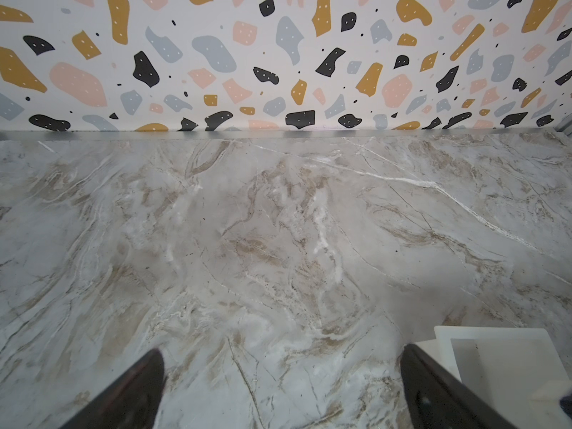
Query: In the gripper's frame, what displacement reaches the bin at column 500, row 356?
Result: 9.7 inches to the right, then 6.4 inches down, then 4.4 inches forward
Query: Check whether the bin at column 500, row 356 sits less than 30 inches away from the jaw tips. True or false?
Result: true
